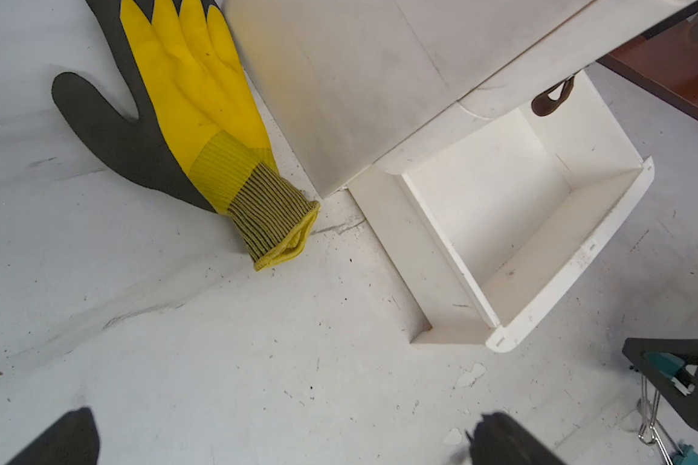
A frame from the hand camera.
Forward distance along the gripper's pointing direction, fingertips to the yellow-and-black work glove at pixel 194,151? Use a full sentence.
The forward distance from the fingertips along the gripper's pointing direction to the yellow-and-black work glove at pixel 194,151 is 199 mm.

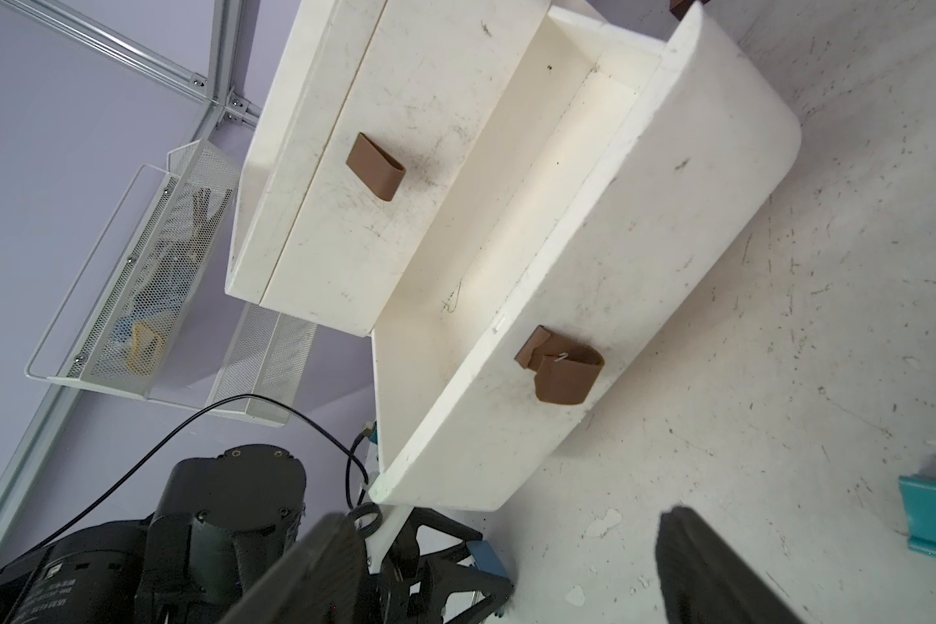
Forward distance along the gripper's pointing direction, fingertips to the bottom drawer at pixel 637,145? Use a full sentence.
The forward distance from the fingertips along the gripper's pointing direction to the bottom drawer at pixel 637,145 is 103 mm.

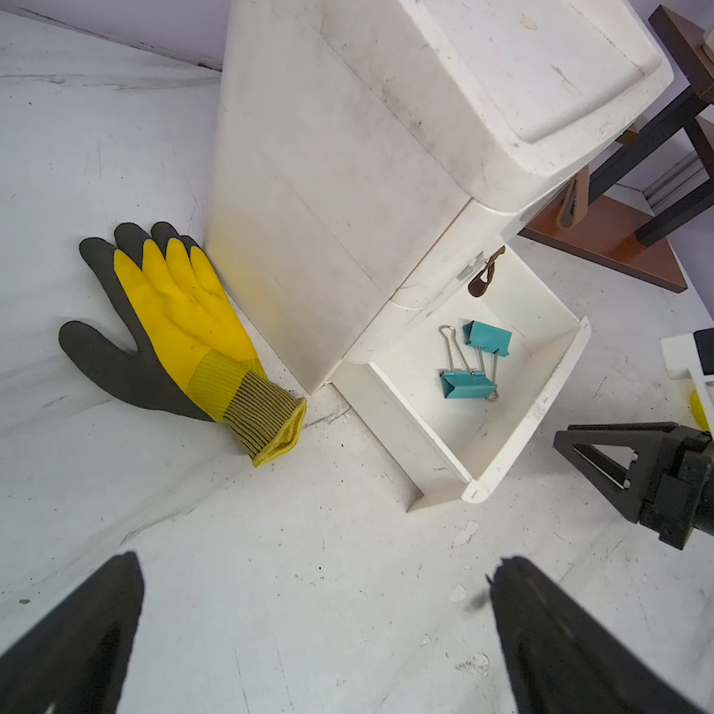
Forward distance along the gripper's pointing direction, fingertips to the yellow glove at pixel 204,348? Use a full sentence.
The forward distance from the fingertips along the gripper's pointing direction to the yellow glove at pixel 204,348 is 224 mm.

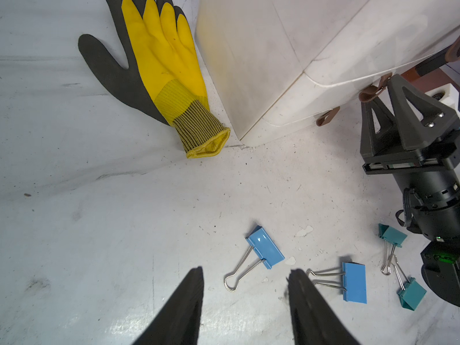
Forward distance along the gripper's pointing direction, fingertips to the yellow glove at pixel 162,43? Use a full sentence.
The forward distance from the fingertips along the gripper's pointing direction to the yellow glove at pixel 162,43 is 231 mm.

